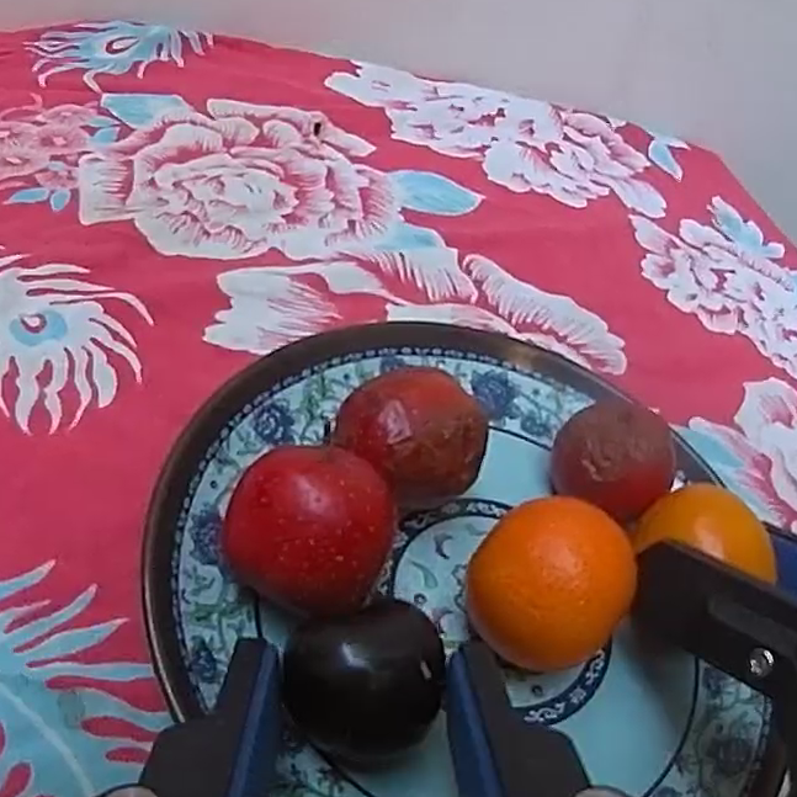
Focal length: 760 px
Which side of the orange near (550, 582), left or right as the camera sees it, would you poke so that it slides closer to the dark round fruit near (365, 675)? Format: JSON
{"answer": "right"}
If a gradient fades the image to black at its top edge, which of the red apple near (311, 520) or the dark round fruit near (365, 675) would be dimmed more? Format: JSON
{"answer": "the red apple"}
If someone said the dark round fruit near (365, 675) is to the right of the orange near (550, 582) in this photo, would they be right? Format: JSON
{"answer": "no"}
If the robot kept only the left half of the image, would the part of the plate near (659, 726) still be visible? Format: JSON
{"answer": "no"}
